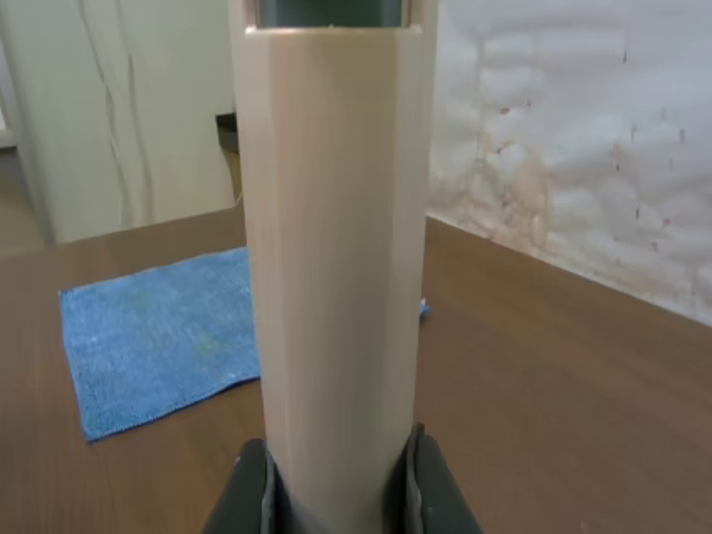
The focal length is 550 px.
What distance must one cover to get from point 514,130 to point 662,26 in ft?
0.596

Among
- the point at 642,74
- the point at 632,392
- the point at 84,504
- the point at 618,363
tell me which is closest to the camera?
the point at 84,504

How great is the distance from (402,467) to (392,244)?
39 mm

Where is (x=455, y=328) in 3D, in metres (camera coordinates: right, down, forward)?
(0.091, 0.056, 0.506)

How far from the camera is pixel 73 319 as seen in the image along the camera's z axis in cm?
55.7

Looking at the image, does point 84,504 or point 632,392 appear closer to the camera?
point 84,504

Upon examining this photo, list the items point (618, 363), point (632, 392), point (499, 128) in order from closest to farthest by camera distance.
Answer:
point (632, 392)
point (618, 363)
point (499, 128)

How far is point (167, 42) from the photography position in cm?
145.8

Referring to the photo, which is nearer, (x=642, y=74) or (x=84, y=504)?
(x=84, y=504)

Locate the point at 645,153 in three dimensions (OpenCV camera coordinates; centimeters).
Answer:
(26.0, -10.2, 50.4)

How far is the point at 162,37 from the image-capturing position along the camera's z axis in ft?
4.736

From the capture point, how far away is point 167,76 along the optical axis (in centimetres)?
148.2

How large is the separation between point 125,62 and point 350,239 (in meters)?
1.553

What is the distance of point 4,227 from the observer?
131.2cm

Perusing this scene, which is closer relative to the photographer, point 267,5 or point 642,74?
point 267,5

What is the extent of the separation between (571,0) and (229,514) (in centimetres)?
58.8

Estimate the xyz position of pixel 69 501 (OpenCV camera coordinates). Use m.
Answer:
(-0.179, 0.146, 0.332)

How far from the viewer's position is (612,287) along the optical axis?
55.7 cm

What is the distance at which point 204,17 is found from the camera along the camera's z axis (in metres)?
1.503

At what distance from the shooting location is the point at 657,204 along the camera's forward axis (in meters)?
0.503

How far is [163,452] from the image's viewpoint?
368mm

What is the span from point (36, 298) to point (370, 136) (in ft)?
2.183

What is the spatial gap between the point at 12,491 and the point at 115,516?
0.081 meters
